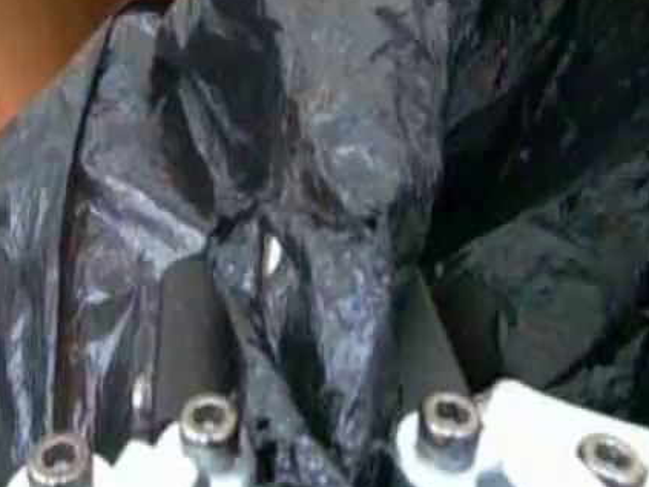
The camera is separated from the spot at pixel (x=71, y=300) by 12.6 cm.
The camera is separated from the spot at pixel (x=137, y=366) by 12.0 cm.
The camera is separated from the spot at pixel (x=224, y=77) by 12.8 cm.
The camera is separated from the spot at pixel (x=287, y=191) by 11.2 cm.
The camera is separated from the spot at pixel (x=562, y=66) by 20.0 cm.
